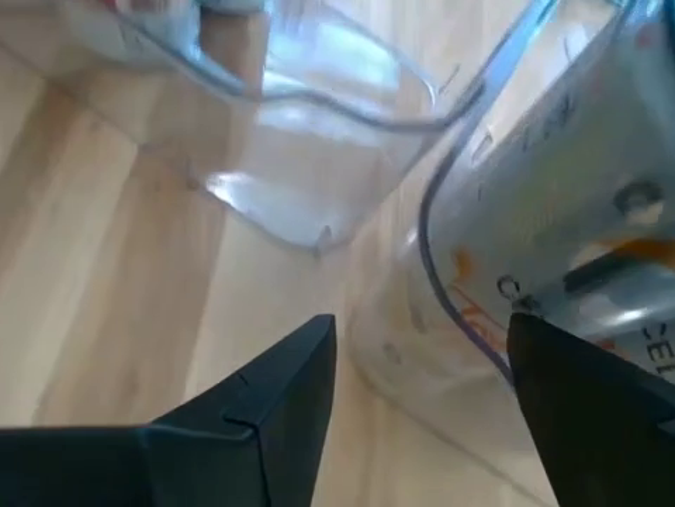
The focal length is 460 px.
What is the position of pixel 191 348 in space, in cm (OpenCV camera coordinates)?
(-5.7, 3.8, 18.8)

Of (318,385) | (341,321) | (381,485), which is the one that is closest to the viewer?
(318,385)

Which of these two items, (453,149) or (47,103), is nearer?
(47,103)

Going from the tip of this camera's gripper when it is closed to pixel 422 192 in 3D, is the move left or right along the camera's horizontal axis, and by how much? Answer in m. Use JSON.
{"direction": "right", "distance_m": 0.024}

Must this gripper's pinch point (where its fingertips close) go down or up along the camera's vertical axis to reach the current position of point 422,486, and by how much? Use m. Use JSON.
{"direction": "down", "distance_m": 0.078}

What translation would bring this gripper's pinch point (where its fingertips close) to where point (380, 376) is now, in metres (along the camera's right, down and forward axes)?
(-0.004, 0.034, 0.086)

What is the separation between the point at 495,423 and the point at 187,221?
0.166 metres

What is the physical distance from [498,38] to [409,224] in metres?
0.179

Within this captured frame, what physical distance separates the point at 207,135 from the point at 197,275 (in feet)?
0.235

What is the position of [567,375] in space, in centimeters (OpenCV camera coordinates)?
(3.9, 2.1, 7.4)

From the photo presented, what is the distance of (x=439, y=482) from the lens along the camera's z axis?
0.188 meters

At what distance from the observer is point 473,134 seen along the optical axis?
27.1 cm

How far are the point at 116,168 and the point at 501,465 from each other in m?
0.215

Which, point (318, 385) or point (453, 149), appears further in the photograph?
point (453, 149)

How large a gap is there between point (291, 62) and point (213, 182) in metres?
0.090

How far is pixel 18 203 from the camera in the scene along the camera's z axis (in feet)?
0.639

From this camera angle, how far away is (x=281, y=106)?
0.804 feet

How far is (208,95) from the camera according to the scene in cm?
23.7

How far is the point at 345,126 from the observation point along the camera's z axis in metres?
0.250

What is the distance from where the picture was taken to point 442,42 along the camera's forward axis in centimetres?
29.8

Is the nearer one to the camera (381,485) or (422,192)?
(381,485)

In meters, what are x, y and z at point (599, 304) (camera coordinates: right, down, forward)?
(0.061, 0.012, 0.100)

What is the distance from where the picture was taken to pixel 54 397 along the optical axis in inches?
6.75

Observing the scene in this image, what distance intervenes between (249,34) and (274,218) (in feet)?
0.378

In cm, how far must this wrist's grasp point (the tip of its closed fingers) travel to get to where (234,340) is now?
10.8

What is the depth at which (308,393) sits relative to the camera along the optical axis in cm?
8.1

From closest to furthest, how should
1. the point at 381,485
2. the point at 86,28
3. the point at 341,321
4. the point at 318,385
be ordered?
1. the point at 318,385
2. the point at 381,485
3. the point at 341,321
4. the point at 86,28
